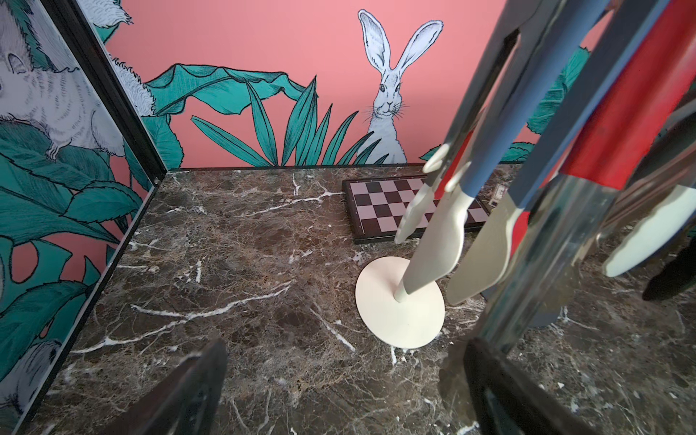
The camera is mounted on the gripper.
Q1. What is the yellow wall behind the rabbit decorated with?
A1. The wall is pink, not yellow; it has green leaves.

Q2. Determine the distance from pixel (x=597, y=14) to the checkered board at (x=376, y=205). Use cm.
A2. 38.7

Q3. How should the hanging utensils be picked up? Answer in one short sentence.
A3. Grip one by its handle and lift it gently so the others aren't knocked off.

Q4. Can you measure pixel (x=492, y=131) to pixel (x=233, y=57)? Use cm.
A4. 48.1

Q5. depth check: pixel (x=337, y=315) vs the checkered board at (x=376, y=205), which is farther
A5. checkered board at (x=376, y=205)

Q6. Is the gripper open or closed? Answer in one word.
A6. Open

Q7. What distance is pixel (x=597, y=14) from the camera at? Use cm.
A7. 10.0

